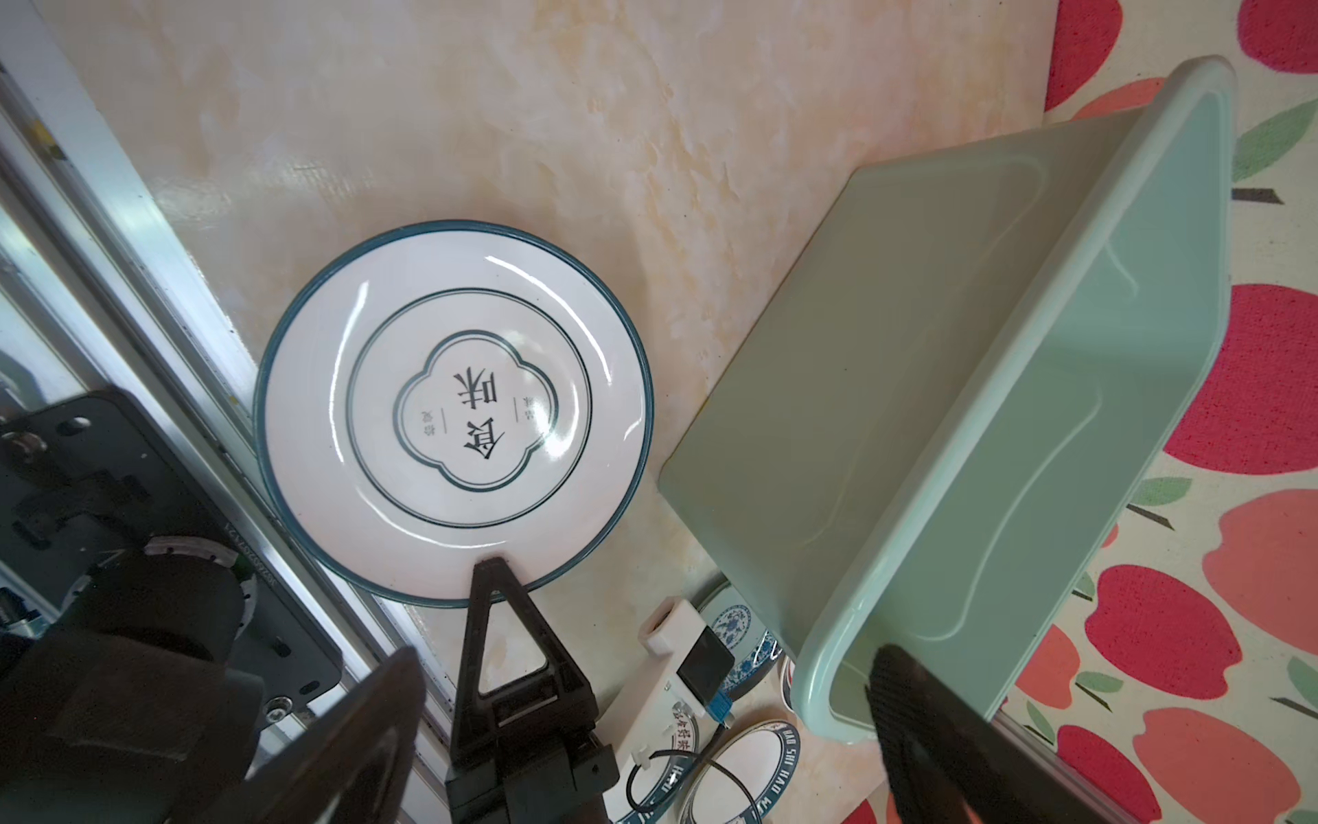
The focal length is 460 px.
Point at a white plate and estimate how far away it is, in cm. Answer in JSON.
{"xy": [455, 396], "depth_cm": 24.9}
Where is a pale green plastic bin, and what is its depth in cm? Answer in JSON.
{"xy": [968, 370], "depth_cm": 21.9}
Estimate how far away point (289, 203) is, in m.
0.221
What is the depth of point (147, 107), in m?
0.192
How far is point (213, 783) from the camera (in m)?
0.153
